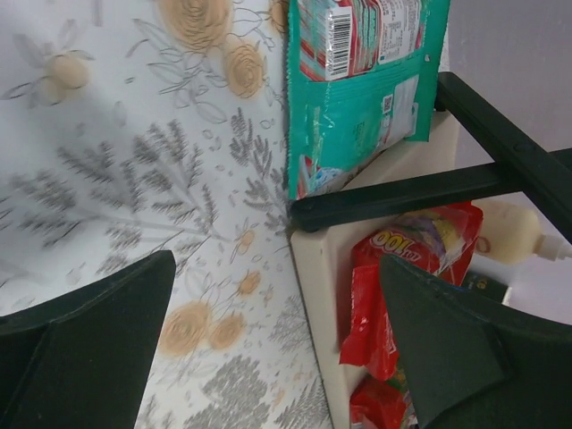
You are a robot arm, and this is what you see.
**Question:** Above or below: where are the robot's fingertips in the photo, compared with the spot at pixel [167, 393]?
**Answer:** Above

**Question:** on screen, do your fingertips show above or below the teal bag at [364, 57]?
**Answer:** Below

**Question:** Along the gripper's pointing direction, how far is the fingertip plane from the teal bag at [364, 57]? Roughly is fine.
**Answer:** 13 cm

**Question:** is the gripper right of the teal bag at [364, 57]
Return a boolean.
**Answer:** False

